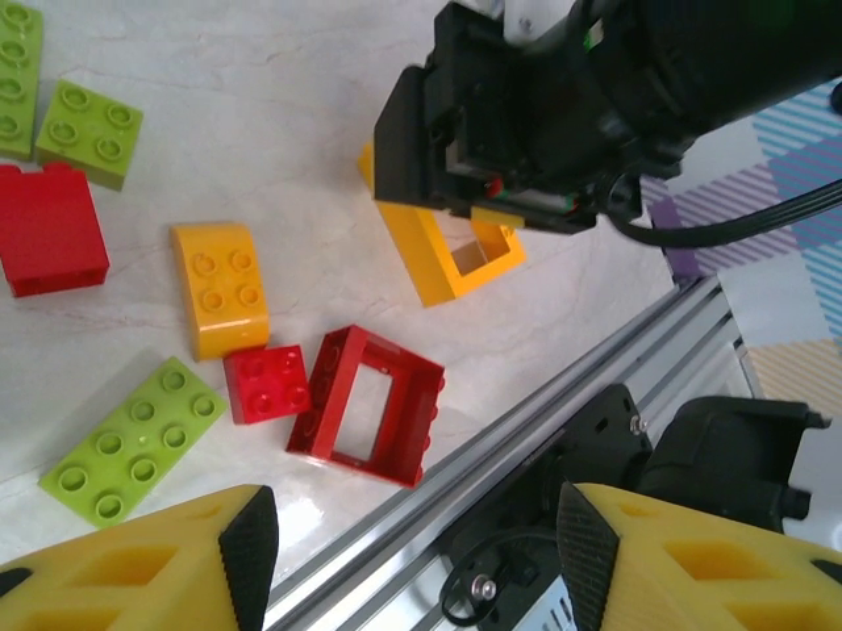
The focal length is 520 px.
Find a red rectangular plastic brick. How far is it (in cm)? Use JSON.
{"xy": [401, 443], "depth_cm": 27.2}
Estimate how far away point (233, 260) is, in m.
0.23
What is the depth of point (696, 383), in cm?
46.8
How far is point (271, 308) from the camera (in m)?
0.26
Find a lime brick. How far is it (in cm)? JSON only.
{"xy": [28, 62], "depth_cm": 20.7}
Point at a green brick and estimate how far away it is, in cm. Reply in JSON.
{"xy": [145, 437], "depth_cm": 20.0}
